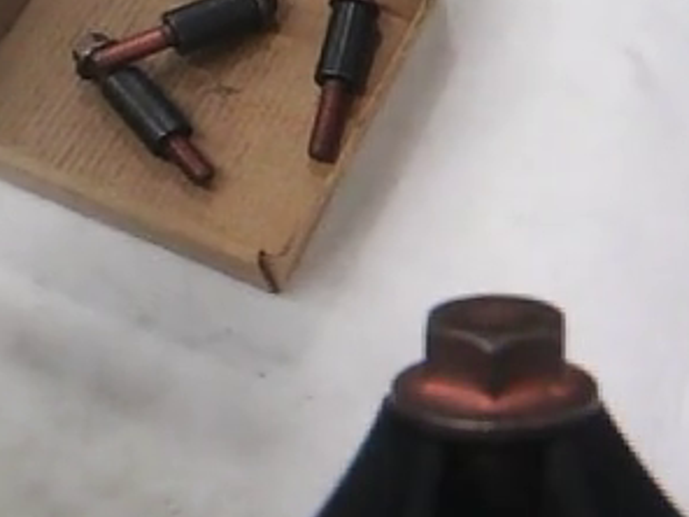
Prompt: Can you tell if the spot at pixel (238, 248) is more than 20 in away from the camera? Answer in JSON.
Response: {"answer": false}

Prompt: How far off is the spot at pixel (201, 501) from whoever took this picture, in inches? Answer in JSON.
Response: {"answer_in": 15.8}

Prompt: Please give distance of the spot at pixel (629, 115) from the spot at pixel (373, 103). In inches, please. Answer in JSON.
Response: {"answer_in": 4.1}

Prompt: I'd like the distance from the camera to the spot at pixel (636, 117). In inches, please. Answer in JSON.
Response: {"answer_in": 17.3}

